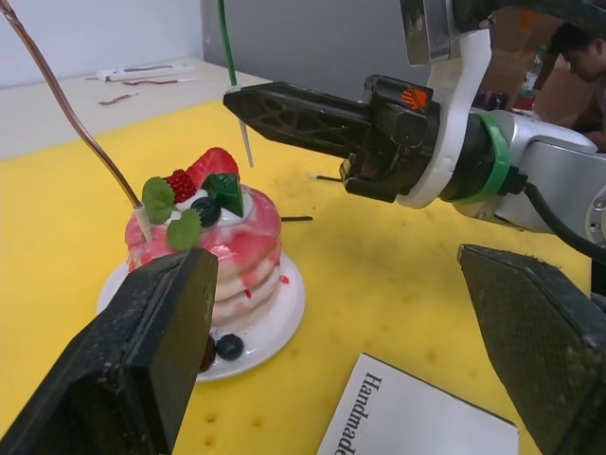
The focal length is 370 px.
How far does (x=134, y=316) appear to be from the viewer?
0.211ft

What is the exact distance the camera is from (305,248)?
0.966 feet

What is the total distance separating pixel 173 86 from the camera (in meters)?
0.65

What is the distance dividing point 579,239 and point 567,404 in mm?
143

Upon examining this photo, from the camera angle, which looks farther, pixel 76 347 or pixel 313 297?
pixel 313 297

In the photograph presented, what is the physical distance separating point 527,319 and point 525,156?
14.8cm

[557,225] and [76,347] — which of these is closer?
[76,347]

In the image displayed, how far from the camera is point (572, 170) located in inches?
7.43

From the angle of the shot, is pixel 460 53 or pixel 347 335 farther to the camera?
pixel 347 335

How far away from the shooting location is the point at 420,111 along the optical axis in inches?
7.13

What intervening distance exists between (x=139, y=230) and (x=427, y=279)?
0.658 feet

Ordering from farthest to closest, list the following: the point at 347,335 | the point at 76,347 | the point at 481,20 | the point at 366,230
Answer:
the point at 366,230 > the point at 347,335 > the point at 481,20 > the point at 76,347

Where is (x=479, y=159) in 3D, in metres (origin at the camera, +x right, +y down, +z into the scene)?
(0.085, -0.033, 0.186)

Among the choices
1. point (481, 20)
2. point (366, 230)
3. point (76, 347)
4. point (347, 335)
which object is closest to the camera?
point (76, 347)

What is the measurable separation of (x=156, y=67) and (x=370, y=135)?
689 millimetres

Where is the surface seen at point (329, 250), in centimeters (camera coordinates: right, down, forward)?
(1.7, 1.9, 29.5)

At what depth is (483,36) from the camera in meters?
0.17

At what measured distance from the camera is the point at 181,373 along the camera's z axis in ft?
0.23

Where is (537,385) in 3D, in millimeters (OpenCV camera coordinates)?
(43, 30, 71)

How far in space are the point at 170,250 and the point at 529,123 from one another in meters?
0.19

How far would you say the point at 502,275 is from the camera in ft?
0.27

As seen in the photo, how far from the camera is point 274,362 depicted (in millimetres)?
208

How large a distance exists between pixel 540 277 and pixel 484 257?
0.058 ft
